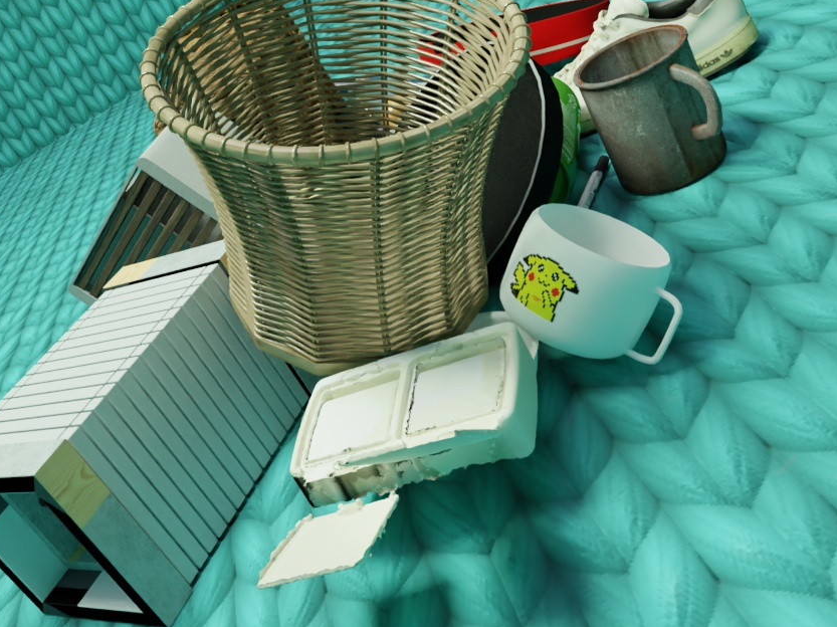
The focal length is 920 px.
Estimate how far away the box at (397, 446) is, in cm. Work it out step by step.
Edge pixels: (259, 575), (537, 397)
Physical span: about 18.2 cm
Span in pixels = sqrt((537 - 259)^2 + (575 - 397)^2) = 330 px
Distance = focal length * physical span / span in pixels = 920 * 18.2 / 330 = 50.7 cm
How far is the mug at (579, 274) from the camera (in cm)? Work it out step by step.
Edge pixels: (510, 256), (678, 322)
Physical span: about 11.3 cm
Span in pixels = sqrt((678 - 510)^2 + (322 - 256)^2) = 180 px
Distance = focal length * physical span / span in pixels = 920 * 11.3 / 180 = 57.8 cm
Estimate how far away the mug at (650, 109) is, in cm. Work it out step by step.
Edge pixels: (620, 37), (688, 186)
Physical span: about 12.7 cm
Span in pixels = sqrt((688 - 620)^2 + (186 - 37)^2) = 164 px
Distance = focal length * physical span / span in pixels = 920 * 12.7 / 164 = 71.2 cm
